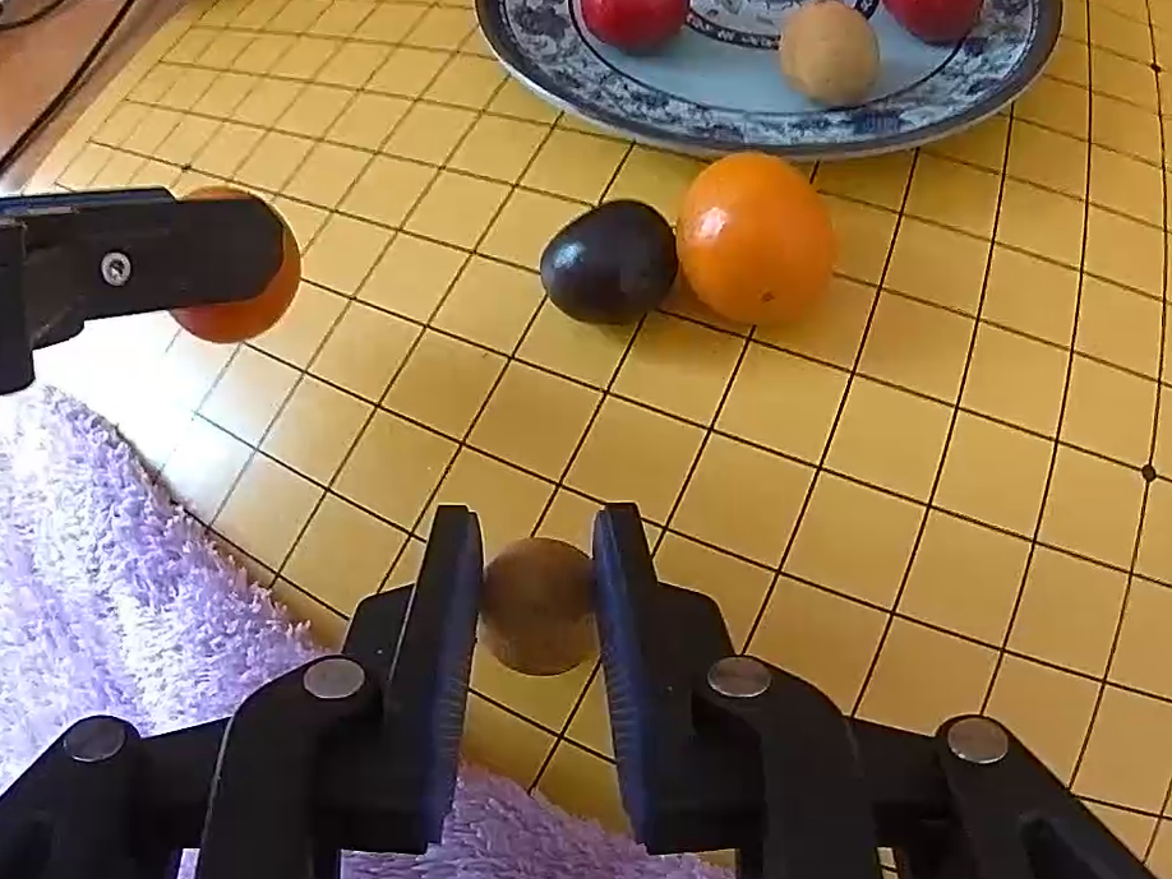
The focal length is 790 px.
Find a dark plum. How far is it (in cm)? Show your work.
Pixel: (610, 262)
Edge pixels: (561, 309), (667, 220)
Size in pixels = sqrt((667 - 561)^2 + (309 - 220)^2) = 138 px
Actual size: about 2.9 cm
Distance = focal length * actual size / size in pixels = 790 * 2.9 / 138 = 16.6 cm
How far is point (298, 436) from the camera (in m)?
0.18
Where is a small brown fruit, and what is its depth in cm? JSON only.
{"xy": [535, 604], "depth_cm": 12.2}
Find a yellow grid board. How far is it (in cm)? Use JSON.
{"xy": [984, 438], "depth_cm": 13.9}
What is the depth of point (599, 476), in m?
0.15
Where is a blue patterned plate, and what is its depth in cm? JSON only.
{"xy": [1011, 68], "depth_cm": 16.6}
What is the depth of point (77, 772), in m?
0.06
